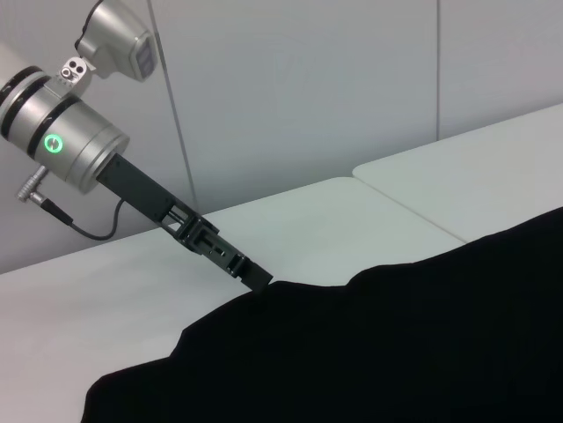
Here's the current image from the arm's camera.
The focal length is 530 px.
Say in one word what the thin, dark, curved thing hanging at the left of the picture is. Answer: cable
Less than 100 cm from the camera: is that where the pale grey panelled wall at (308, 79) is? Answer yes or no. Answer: Yes.
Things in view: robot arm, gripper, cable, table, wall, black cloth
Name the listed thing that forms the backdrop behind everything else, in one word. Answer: wall
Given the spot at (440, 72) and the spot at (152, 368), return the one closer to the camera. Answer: The spot at (152, 368).
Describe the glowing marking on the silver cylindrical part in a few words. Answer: a green glowing ring
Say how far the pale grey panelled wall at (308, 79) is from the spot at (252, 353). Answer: 44.1 cm.
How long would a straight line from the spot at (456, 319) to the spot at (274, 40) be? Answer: 44.6 cm.
